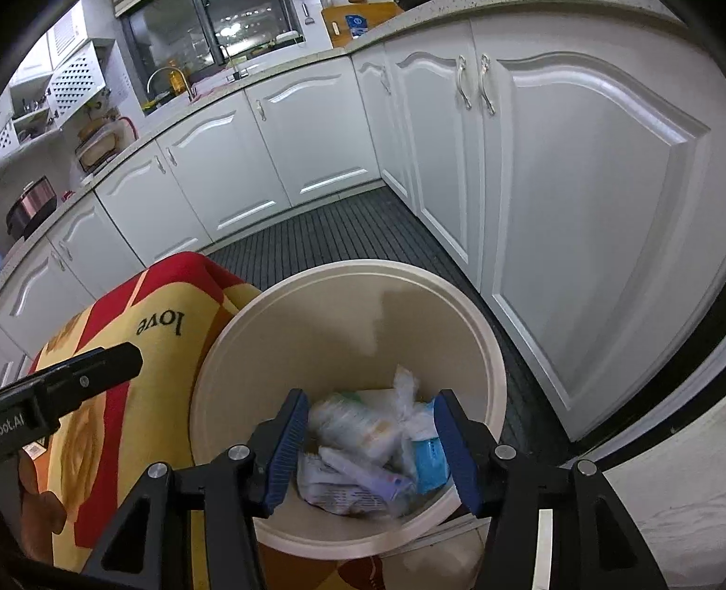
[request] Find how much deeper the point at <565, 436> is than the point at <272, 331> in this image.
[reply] 134 millimeters
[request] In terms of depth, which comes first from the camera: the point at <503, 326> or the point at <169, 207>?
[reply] The point at <503, 326>
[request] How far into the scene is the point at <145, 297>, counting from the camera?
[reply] 241 millimeters
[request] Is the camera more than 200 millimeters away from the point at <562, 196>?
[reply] Yes
